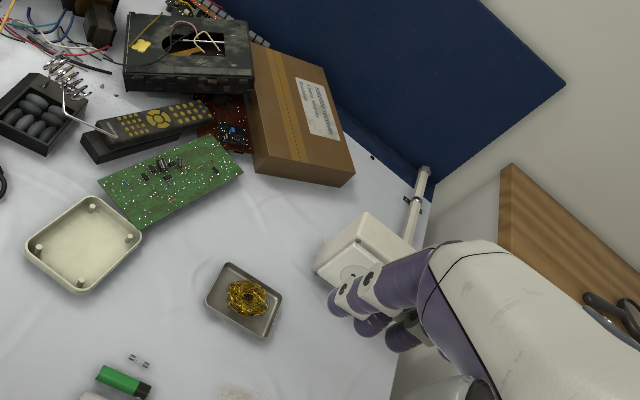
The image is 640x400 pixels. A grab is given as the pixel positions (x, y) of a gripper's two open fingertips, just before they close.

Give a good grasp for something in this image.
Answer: [[224, 279], [262, 325]]

